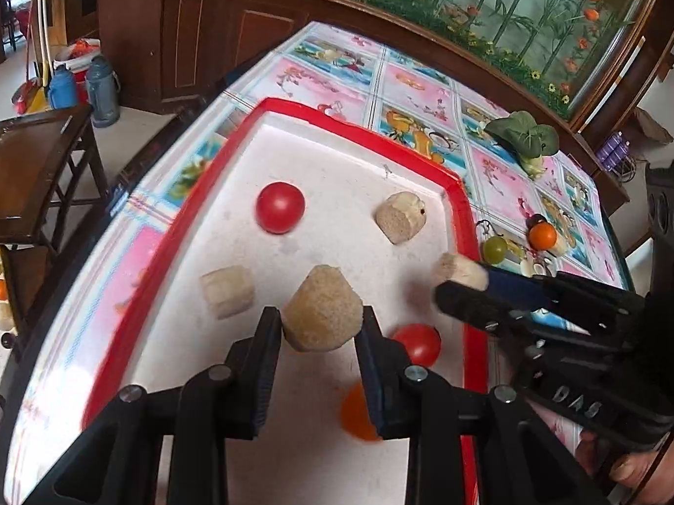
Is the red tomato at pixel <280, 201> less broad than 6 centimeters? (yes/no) yes
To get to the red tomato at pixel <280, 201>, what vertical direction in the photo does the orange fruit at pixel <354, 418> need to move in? up
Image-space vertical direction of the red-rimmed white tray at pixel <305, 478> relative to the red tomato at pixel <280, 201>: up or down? down
